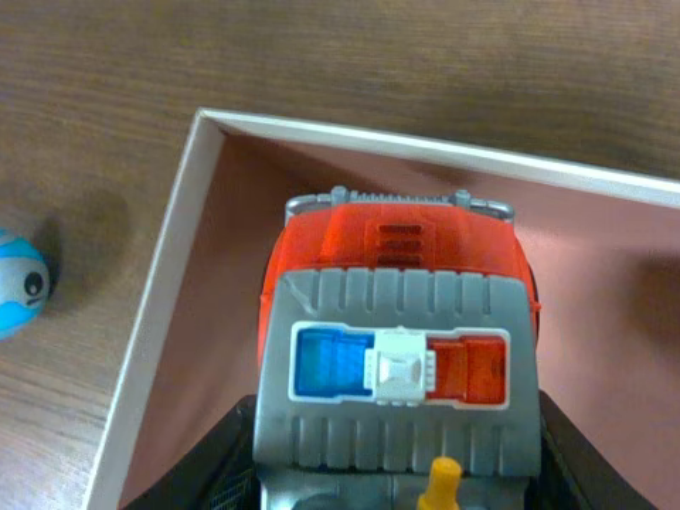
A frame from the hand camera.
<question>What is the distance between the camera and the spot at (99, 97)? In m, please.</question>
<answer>Looks like 0.29 m.</answer>
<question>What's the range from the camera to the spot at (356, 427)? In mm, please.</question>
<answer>Roughly 65 mm from the viewpoint.</answer>
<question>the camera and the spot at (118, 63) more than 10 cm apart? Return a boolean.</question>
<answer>true</answer>
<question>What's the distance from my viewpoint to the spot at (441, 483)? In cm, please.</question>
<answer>Somewhere near 6 cm.</answer>
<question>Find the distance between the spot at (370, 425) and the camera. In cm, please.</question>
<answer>It's about 7 cm away.</answer>
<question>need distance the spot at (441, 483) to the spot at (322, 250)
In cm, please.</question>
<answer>~4 cm</answer>
